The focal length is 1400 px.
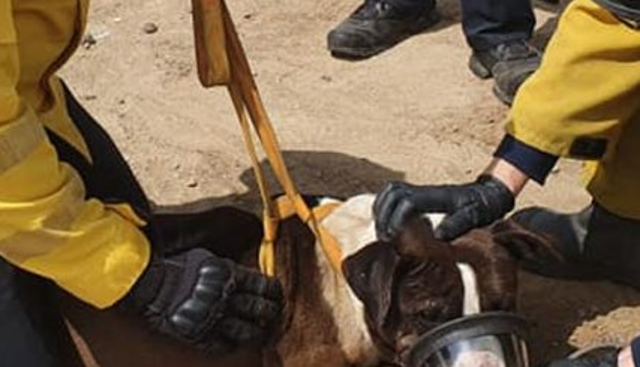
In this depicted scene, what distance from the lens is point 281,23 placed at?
4.95 metres

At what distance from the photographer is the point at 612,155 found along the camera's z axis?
3186 mm

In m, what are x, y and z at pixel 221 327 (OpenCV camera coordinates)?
(-0.20, 0.28, 2.79)

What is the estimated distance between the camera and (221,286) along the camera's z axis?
2.75 metres

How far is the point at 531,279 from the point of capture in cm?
337

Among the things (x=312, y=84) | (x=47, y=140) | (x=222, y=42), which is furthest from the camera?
(x=312, y=84)

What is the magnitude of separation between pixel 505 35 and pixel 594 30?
152 cm

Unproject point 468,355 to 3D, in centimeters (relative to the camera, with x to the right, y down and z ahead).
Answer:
(28, 32, 266)

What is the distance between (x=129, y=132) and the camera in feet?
13.7

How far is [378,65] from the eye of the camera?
4.59 meters

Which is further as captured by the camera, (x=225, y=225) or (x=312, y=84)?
(x=312, y=84)

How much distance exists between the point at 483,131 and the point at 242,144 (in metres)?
0.70

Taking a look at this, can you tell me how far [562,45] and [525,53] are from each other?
1386 millimetres

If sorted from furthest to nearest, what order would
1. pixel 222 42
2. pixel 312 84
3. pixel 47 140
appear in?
pixel 312 84 → pixel 222 42 → pixel 47 140

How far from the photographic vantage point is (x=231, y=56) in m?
3.16

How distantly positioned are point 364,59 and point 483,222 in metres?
1.78

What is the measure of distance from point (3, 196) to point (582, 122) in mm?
1200

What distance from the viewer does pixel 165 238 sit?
3037 mm

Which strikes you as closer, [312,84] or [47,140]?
[47,140]

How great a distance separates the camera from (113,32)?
16.2 ft

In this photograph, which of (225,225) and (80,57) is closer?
(225,225)

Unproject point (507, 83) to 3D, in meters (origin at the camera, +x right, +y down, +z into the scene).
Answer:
(0.56, -0.30, 4.19)

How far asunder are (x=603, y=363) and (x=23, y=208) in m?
1.15
